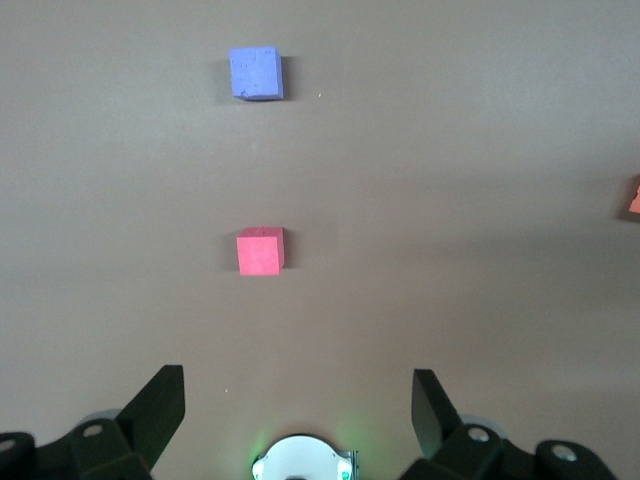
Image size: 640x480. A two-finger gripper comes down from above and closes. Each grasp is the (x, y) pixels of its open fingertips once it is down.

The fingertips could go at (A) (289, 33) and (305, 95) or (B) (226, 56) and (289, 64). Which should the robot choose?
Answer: B

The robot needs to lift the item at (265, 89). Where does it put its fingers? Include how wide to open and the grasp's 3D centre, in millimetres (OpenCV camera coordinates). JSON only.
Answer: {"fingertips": [[229, 77], [287, 74]], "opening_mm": 81, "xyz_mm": [-89, -232, 532]}

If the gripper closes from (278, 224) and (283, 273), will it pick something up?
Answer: Yes

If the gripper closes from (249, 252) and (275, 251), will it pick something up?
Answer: No

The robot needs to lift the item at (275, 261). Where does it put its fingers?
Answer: [[259, 221], [266, 276]]

